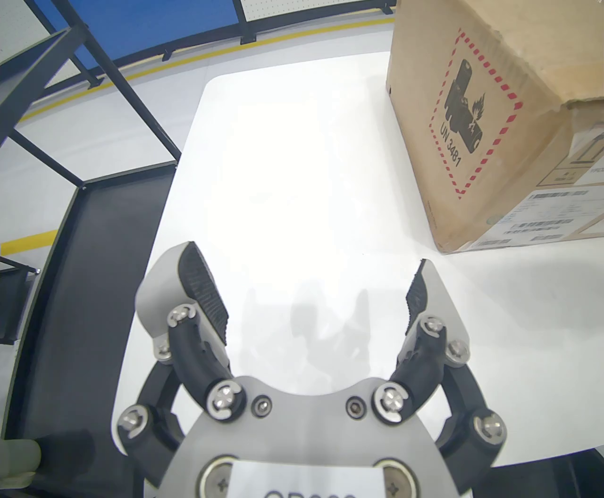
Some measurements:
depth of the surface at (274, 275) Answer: About 23.9 cm.
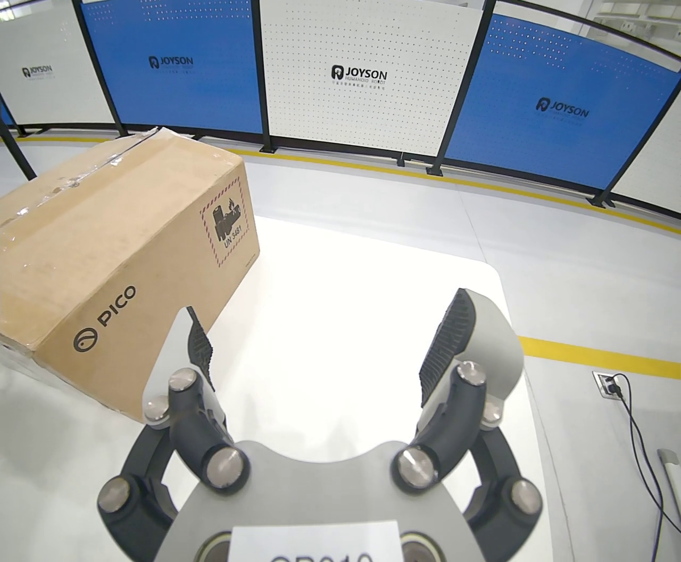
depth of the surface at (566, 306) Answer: About 124.3 cm.
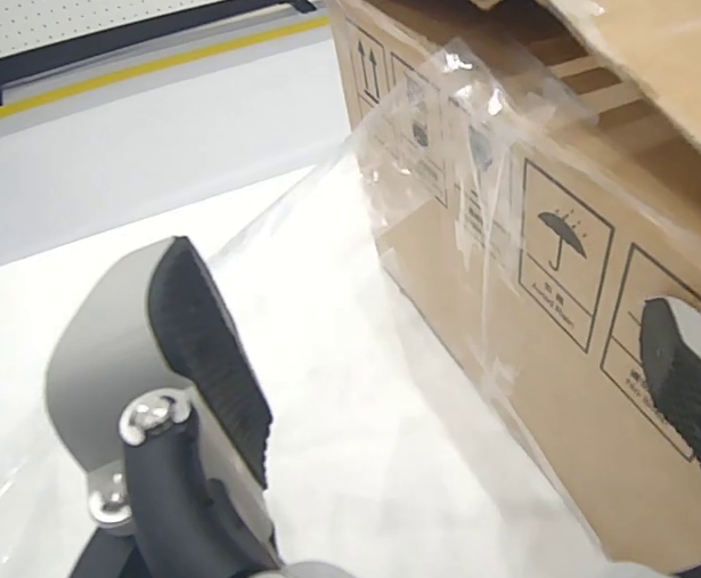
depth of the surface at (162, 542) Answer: About 7.6 cm.
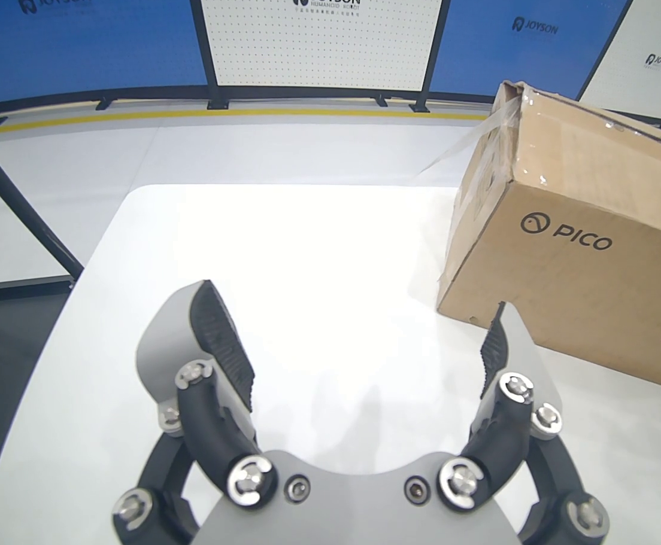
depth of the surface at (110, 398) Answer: About 23.9 cm.
